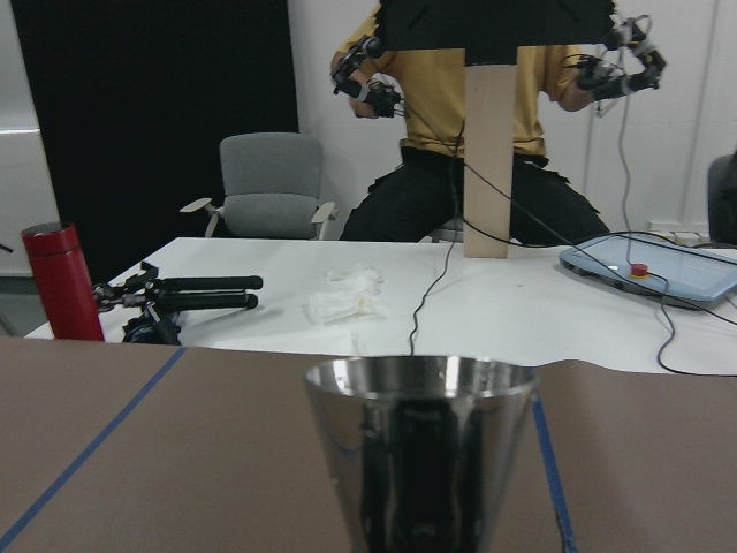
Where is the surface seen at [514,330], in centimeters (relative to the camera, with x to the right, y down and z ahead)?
(23.7, 8.3, 87.4)

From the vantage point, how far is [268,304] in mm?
987

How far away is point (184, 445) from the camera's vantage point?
0.484 metres

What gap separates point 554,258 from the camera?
115.3cm

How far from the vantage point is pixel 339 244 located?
128.0 cm

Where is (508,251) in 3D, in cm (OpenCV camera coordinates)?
(31.3, -6.2, 120.3)

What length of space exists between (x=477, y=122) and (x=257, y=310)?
0.568 metres

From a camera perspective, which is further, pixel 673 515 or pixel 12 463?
pixel 12 463

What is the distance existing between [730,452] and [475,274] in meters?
0.661

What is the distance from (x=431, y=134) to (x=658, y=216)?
1393 millimetres

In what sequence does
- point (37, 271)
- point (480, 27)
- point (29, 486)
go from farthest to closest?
point (480, 27) > point (37, 271) > point (29, 486)

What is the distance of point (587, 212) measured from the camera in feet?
4.385

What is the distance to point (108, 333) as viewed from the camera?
838 millimetres

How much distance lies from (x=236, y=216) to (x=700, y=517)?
6.636ft

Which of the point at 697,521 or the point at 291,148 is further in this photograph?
the point at 291,148

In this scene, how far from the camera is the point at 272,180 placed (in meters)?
2.221

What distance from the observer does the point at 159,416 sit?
52.4 cm

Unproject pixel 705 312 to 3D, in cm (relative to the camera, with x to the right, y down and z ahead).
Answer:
(57.0, 5.6, 90.5)

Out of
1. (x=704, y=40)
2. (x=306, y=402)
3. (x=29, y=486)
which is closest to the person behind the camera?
(x=29, y=486)

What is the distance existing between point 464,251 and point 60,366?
81.6 cm

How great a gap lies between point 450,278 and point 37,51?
219.3 centimetres

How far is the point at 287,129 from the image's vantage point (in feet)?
7.557

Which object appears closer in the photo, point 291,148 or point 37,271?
point 37,271
